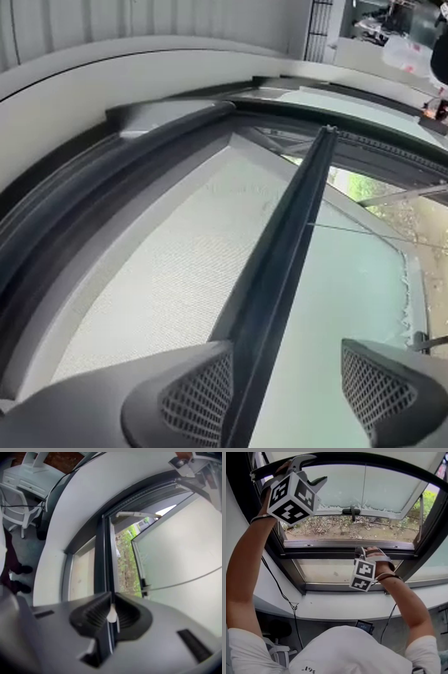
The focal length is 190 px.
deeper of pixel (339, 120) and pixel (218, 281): pixel (339, 120)
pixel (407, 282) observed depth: 15 inches
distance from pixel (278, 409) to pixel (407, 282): 21 inches
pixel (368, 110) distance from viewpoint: 49 inches
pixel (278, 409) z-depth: 8 inches
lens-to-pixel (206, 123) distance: 18 inches
